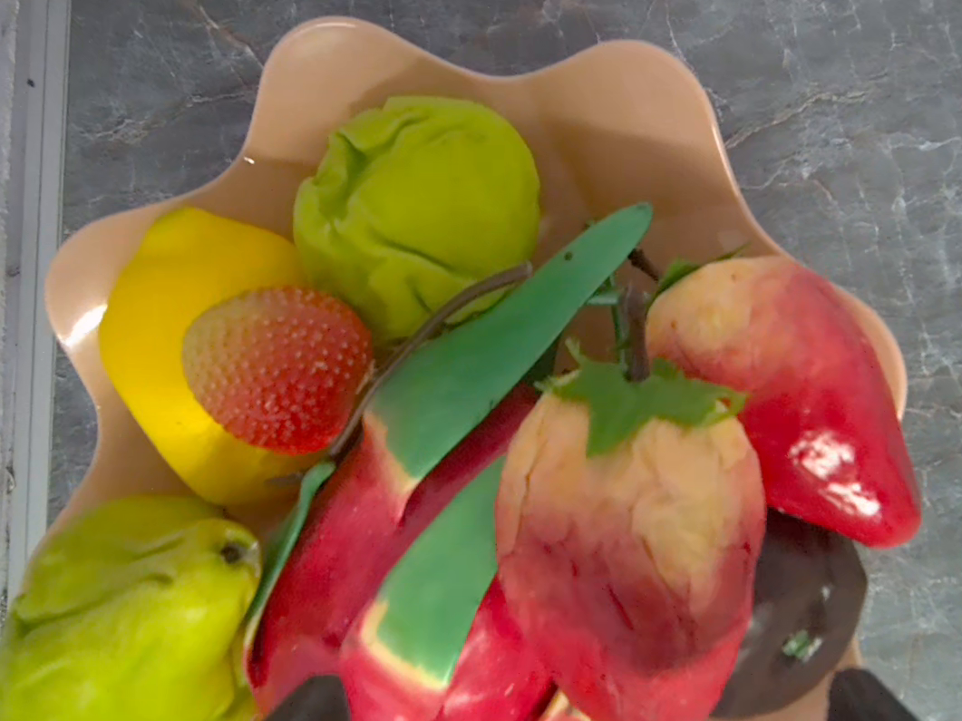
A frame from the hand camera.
When the green pear-like fruit near x=113, y=684 is spotted before the strawberry near x=276, y=352 during a straight side-to-side glance across the photo, toward which side, left or right, is the glance moving? right
Is a leftward move in the image the correct choice for getting from the strawberry near x=276, y=352 to the green pear-like fruit near x=113, y=684? yes
